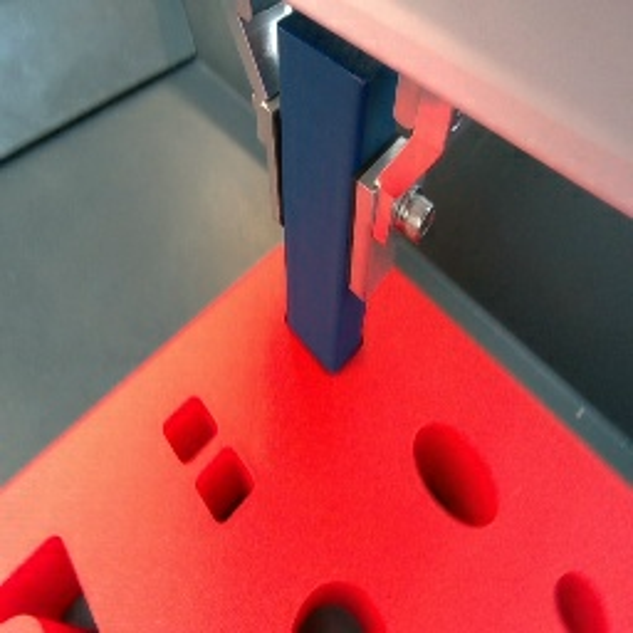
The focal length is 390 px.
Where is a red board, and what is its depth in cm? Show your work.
Position in the image: (231, 483)
Edges: (58, 442), (579, 442)
Size in pixels = 579 - 58 = 521 px
Physical size ≈ 22.0 cm
Distance = focal length * physical size / size in pixels = 390 * 22.0 / 521 = 16.5 cm
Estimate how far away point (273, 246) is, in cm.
27.6
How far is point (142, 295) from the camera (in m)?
0.255
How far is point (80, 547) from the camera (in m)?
0.141
